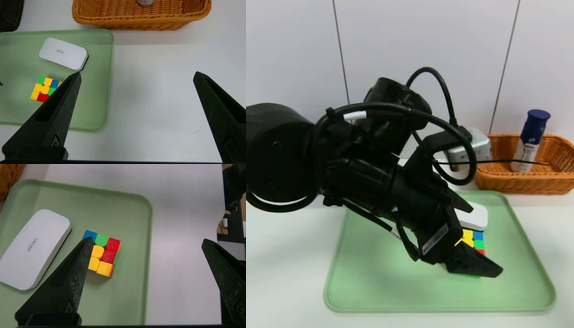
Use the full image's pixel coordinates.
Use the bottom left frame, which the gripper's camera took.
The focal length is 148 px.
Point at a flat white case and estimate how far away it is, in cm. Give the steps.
Position in the image: (33, 248)
Opposite edges: (10, 286), (55, 212)
Size in pixels = sqrt((55 - 10)^2 + (286 - 212)^2) = 87 px
Physical size ≈ 13.1 cm
Depth = focal length * physical size / size in pixels = 148 * 13.1 / 87 = 22.3 cm
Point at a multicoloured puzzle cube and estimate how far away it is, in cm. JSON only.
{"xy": [103, 254], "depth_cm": 21.2}
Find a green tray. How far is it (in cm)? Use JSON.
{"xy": [119, 205], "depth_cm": 29.6}
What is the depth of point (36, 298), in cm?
6.7
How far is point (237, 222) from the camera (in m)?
0.44
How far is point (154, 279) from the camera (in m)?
0.27
